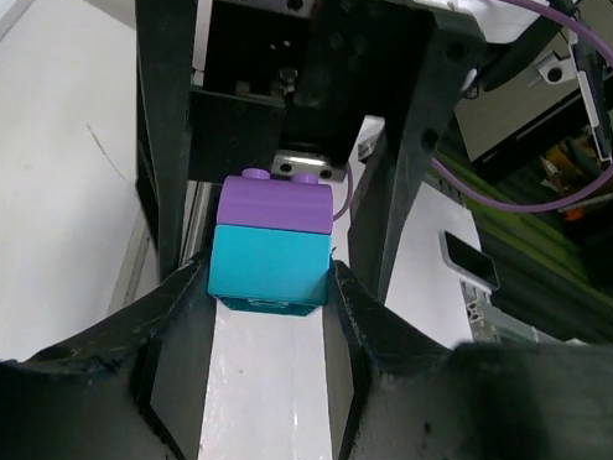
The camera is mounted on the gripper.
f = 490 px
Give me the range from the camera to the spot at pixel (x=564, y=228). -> From where the picture was taken, the spot at pixel (x=564, y=228) is about 429.7 cm away.
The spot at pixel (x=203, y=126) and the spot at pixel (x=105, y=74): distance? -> The spot at pixel (x=105, y=74) lies at a distance from the spot at pixel (x=203, y=126) of about 47.9 cm.
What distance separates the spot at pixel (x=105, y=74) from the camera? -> The distance from the camera to the spot at pixel (x=105, y=74) is 59.6 cm.
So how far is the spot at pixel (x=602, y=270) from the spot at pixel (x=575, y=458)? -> The real-world distance between the spot at pixel (x=602, y=270) and the spot at pixel (x=575, y=458) is approximately 461.7 cm.
